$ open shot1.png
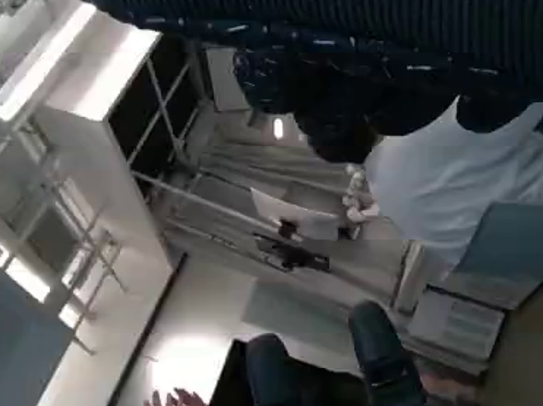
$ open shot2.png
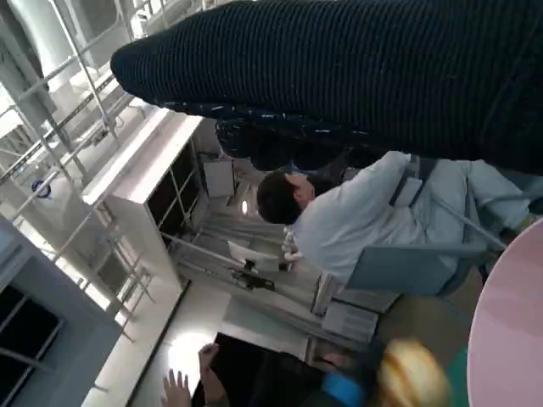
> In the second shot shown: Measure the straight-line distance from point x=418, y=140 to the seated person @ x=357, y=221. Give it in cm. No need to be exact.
108 cm.
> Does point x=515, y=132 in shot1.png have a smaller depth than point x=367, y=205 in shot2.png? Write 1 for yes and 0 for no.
1
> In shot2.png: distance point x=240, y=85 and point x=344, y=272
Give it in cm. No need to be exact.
122 cm.
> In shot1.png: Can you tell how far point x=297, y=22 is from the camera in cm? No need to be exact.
8 cm.
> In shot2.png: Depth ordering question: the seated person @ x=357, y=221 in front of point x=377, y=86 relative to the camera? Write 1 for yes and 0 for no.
0
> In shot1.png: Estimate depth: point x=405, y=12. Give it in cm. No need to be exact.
7 cm.
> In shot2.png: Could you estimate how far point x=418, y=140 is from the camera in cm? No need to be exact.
6 cm.
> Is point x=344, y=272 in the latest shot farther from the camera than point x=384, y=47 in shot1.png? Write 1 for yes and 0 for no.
1
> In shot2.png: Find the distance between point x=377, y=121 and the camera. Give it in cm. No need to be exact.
6 cm.
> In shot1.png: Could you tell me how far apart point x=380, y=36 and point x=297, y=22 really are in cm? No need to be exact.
1 cm.
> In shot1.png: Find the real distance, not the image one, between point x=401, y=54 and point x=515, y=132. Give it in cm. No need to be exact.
94 cm.
